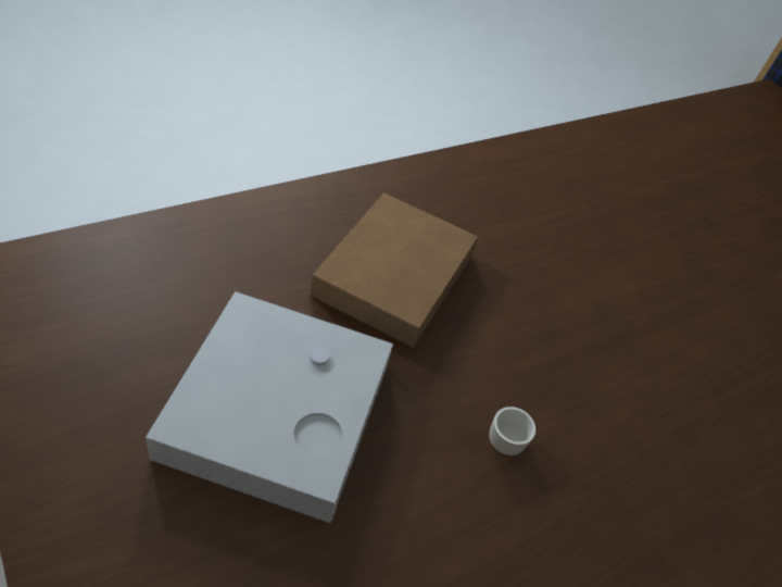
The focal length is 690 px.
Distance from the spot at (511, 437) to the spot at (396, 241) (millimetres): 297
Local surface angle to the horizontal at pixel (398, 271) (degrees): 0
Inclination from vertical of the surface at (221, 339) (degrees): 90
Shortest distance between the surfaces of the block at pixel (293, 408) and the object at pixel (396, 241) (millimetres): 43
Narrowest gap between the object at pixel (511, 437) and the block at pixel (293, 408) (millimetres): 134
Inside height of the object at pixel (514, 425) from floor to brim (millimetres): 24
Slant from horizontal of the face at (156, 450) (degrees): 90
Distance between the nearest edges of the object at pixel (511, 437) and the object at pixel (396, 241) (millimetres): 134
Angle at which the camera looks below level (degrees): 48
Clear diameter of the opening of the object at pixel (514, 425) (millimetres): 42
